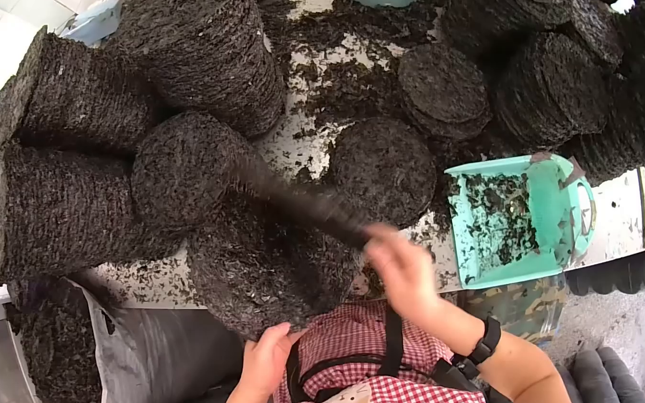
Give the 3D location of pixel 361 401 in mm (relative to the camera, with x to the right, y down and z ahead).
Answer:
(46, 211, 258)

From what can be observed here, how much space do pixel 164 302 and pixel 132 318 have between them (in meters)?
0.19

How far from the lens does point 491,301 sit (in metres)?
0.71

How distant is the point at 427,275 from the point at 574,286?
1452 millimetres

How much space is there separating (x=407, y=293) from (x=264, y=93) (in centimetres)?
41.7

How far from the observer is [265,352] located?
298 millimetres

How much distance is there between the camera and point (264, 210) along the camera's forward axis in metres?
0.41

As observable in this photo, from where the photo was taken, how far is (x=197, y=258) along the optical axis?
327 millimetres

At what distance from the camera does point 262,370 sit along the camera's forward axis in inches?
11.50

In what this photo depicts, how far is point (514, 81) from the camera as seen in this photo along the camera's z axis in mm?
458

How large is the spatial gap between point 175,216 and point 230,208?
104 mm

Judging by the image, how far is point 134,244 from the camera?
1.510 feet

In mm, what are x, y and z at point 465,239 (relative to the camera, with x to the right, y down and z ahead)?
(301, 71, 563)

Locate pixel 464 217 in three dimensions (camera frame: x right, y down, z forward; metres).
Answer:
(0.298, 0.024, 0.567)

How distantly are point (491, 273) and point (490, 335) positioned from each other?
322 mm

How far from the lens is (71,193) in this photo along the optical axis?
0.31 m

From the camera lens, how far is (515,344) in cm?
27.6

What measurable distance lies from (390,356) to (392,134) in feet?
1.31
